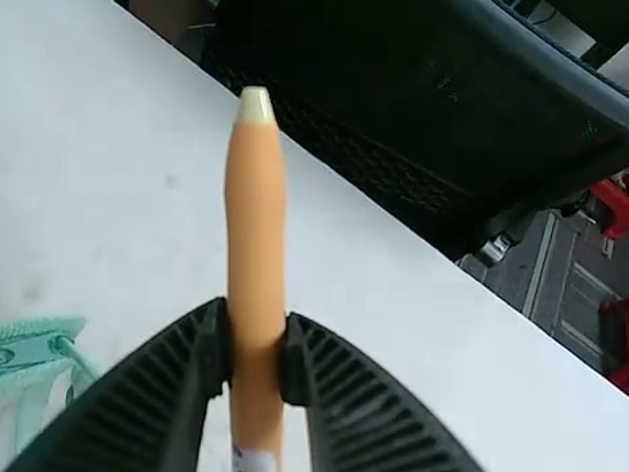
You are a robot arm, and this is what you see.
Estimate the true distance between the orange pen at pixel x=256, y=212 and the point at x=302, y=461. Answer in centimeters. 31.4
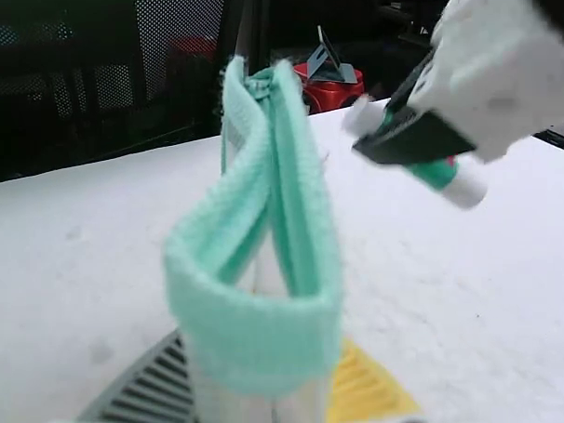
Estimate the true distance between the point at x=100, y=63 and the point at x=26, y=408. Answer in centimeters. 42.2
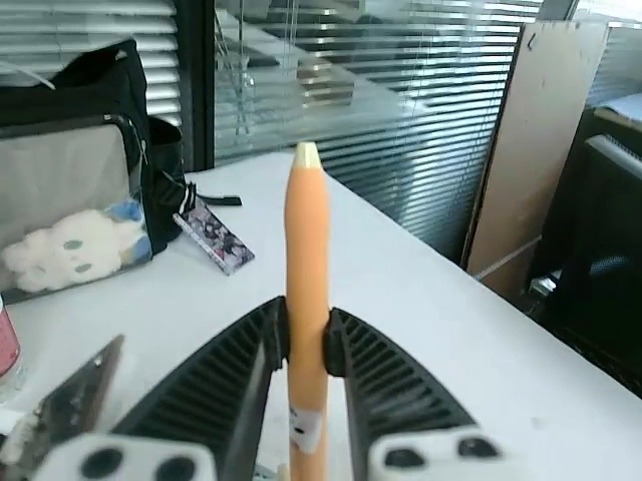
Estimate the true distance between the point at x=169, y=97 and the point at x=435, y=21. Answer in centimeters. 57.2
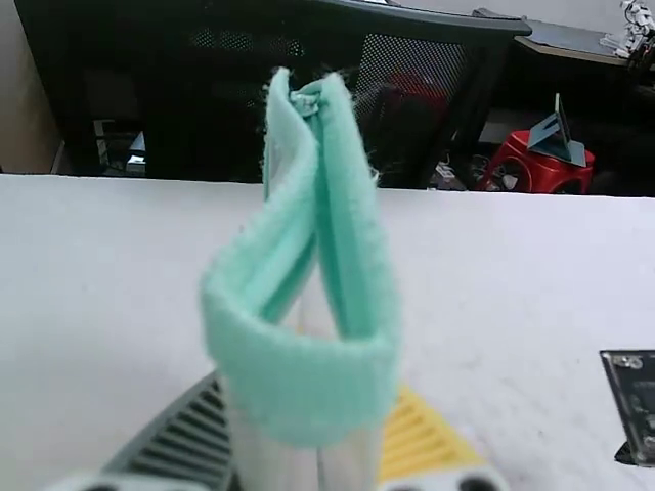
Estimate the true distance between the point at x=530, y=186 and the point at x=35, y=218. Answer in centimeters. 163.7
